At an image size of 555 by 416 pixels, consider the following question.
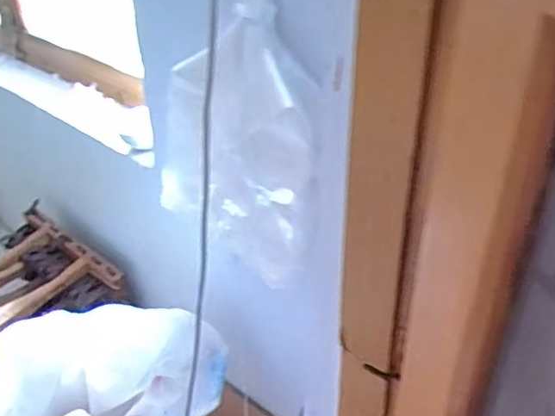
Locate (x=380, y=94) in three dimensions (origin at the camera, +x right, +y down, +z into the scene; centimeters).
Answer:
(7.6, -8.4, 43.9)

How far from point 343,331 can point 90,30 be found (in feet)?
3.563

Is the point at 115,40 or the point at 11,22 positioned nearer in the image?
the point at 11,22

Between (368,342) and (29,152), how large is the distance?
98.2 cm

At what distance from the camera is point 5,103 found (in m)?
1.255

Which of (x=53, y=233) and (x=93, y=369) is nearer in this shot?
(x=93, y=369)

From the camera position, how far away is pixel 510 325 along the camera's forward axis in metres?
0.405

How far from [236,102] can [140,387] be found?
21.59 inches

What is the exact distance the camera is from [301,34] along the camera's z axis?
2.133 ft

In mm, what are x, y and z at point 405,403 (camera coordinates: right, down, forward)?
(112, 171, 520)

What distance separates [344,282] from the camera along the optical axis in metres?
0.561

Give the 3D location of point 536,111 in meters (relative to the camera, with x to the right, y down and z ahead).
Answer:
(0.136, -0.051, 0.311)

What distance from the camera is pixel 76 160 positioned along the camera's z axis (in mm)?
1243

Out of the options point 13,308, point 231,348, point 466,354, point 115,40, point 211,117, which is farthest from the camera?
point 115,40

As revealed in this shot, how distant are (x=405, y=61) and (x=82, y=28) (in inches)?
45.13

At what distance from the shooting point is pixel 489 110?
0.329 m

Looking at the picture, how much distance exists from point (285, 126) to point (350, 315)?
205mm

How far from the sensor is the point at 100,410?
3.330ft

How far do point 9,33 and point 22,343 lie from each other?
747 millimetres

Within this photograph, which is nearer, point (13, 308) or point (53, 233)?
point (13, 308)

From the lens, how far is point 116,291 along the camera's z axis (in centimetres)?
115.9

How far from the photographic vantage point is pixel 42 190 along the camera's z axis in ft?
4.083

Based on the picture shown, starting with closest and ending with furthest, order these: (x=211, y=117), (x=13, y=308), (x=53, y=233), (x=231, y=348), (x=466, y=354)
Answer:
(x=466, y=354) → (x=211, y=117) → (x=231, y=348) → (x=13, y=308) → (x=53, y=233)
